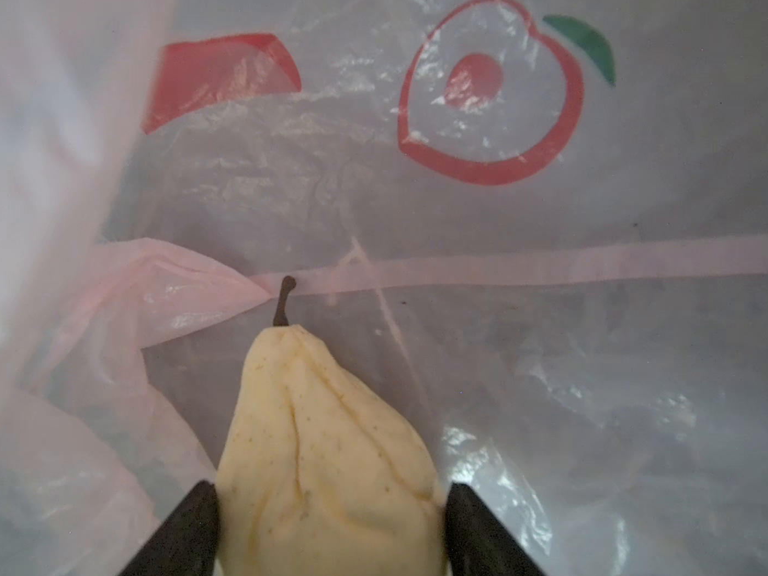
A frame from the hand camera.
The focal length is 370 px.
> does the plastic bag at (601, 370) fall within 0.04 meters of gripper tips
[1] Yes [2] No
2
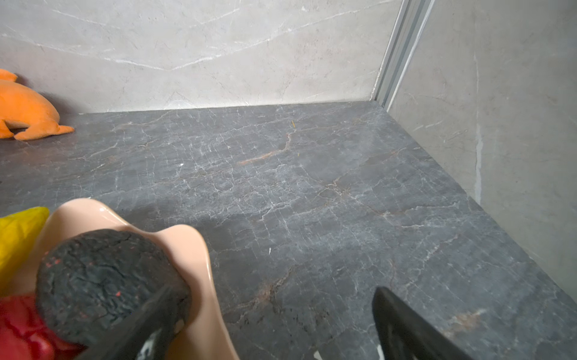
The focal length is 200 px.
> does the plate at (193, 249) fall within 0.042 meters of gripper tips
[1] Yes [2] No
2
